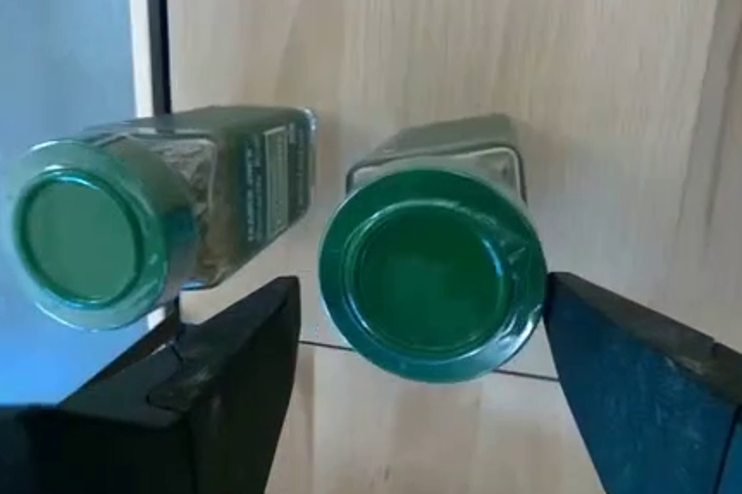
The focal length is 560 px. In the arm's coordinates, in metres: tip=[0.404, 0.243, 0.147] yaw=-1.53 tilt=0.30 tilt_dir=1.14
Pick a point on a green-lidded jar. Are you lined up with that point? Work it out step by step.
Green-lidded jar: at (431, 274)
Going straight down, the gripper lands at: (427, 297)
Error right in the image ~ 0.002 m
Error up in the image ~ 0.006 m
Image right, in the arm's axes = (cos(yaw), sin(yaw)) = (cos(-1.53), sin(-1.53)) = (0.041, -0.999)
Image up, in the arm's axes = (-sin(yaw), cos(yaw)) = (0.999, 0.041)
Move = error right * image right + error up * image up = 0.002 * (0.041, -0.999) + 0.006 * (0.999, 0.041) = (0.006, -0.002) m
New position = tip + move = (0.404, 0.243) + (0.006, -0.002) = (0.410, 0.241) m
Distance to move = sqrt(0.006**2 + (-0.002)**2) = 0.006 m
Lined up (within 0.02 m)? 0.006 < 0.02, so yes
